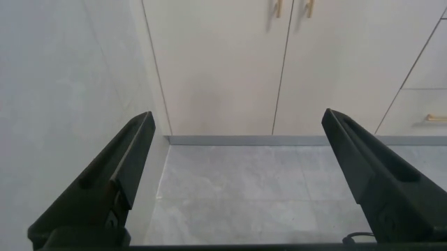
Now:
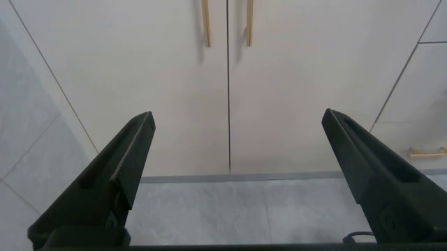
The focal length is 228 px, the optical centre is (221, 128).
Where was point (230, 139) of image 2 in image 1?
[279, 100]
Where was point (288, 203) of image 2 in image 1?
[320, 163]
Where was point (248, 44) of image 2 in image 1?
[309, 16]
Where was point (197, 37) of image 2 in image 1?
[270, 10]
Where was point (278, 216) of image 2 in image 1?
[312, 172]
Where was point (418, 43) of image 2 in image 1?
[441, 19]
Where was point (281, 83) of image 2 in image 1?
[327, 50]
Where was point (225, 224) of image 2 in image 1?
[267, 177]
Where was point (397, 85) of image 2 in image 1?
[420, 55]
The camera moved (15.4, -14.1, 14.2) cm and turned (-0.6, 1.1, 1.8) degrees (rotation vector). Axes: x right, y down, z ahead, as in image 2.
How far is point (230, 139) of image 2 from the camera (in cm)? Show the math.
Same point in image 1: (279, 100)
Lens distortion: small
Corrected for the turn = (279, 100) rotated by (0.6, -1.1, -1.8) degrees = (273, 96)
Disparity in x = 273 − 230 = 43 px
Pixels from centre = 273 − 221 = 52 px
Depth = (focal length × move right − pixels from centre × move ahead) ÷ disparity = (228 × 15.4 − 52 × 14.2) ÷ 43 = (3511.2 − 738.4) ÷ 43 = 2772.8 ÷ 43 = 64.5 cm
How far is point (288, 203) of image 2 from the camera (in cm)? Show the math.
Same point in image 1: (320, 163)
Lens distortion: small
Corrected for the turn = (320, 163) rotated by (0.6, -1.1, -1.8) degrees = (316, 157)
Disparity in y = 157 − 203 = -46 px
Pixels from centre = 157 − 128 = 29 px
Depth = (focal length × move down − pixels from centre × move ahead) ÷ disparity = (228 × (-14.1) − 29 × 14.2) ÷ (-46) = (-3214.8 − 411.8) ÷ (-46) = -3626.6 ÷ (-46) = 78.8 cm
